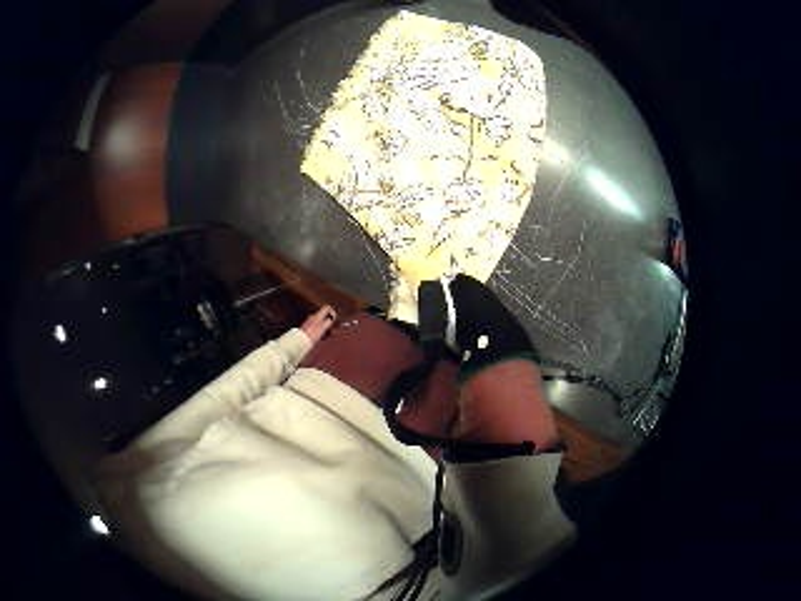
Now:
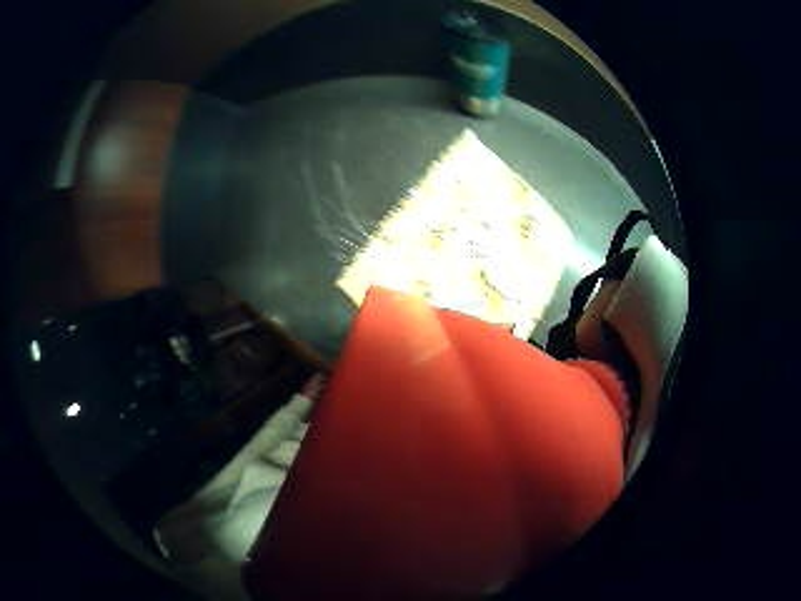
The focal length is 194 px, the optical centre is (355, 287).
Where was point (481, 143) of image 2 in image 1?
[415, 14]
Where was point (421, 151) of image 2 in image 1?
[364, 33]
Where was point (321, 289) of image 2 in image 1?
[290, 182]
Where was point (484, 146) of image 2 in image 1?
[418, 15]
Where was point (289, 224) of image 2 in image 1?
[265, 135]
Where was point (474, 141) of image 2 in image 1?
[408, 14]
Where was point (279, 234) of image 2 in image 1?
[258, 148]
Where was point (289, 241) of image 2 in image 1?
[265, 150]
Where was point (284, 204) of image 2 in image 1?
[261, 121]
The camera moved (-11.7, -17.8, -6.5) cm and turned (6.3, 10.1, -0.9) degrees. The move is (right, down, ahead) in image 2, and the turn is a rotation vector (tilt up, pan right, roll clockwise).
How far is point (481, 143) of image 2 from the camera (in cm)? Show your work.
In image 1: (415, 14)
Lens distortion: too large to triangulate
Depth ~ 21.8 cm
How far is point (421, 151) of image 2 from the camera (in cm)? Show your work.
In image 1: (364, 33)
Lens distortion: too large to triangulate
Depth ~ 26.3 cm
